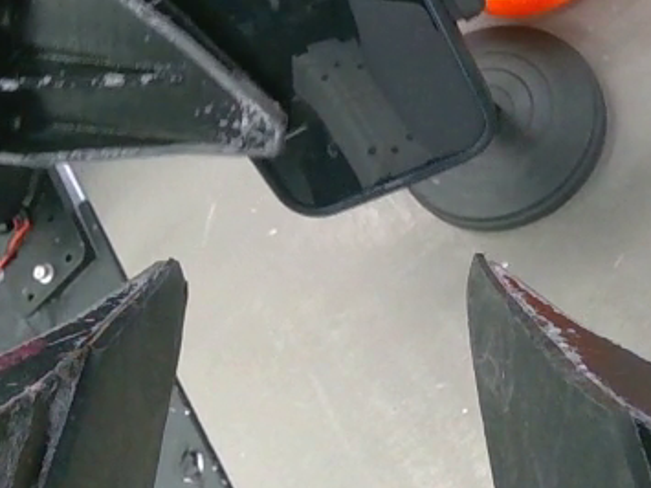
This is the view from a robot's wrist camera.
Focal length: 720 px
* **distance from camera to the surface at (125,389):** 4.3 inches
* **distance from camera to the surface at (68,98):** 7.5 inches
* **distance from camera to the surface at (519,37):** 14.6 inches
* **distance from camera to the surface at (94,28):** 7.1 inches
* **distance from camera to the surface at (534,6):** 13.5 inches
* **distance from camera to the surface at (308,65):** 7.8 inches
